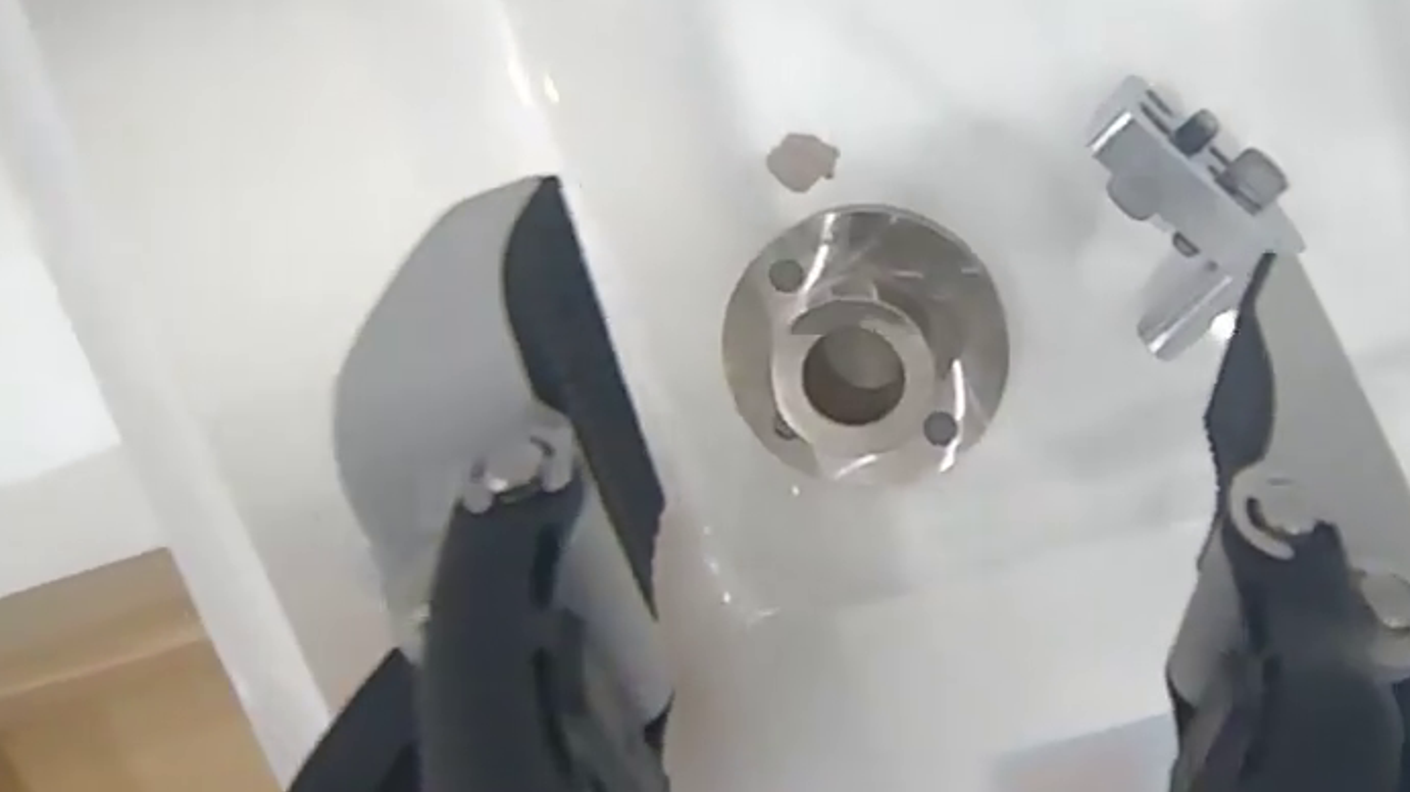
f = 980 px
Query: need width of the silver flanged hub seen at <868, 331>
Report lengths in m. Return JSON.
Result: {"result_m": 0.056}
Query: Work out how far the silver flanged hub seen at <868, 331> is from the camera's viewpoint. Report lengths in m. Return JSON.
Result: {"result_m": 0.187}
